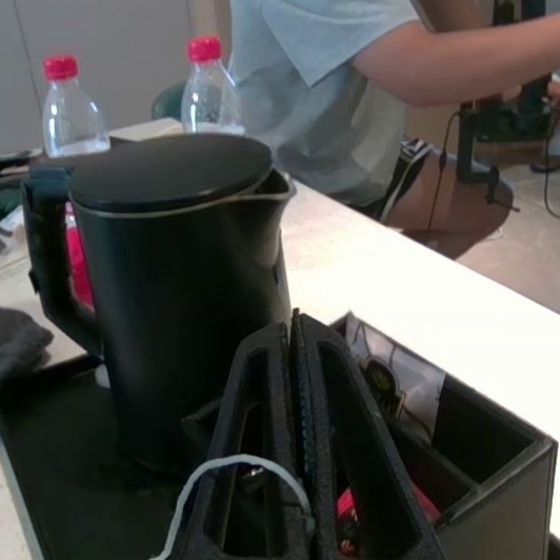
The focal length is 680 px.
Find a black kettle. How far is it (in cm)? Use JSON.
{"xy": [178, 199], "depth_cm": 34.6}
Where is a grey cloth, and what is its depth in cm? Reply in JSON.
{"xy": [328, 120], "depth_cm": 113.7}
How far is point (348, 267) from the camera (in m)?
0.665
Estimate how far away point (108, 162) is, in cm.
40.5
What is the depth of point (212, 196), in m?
0.348
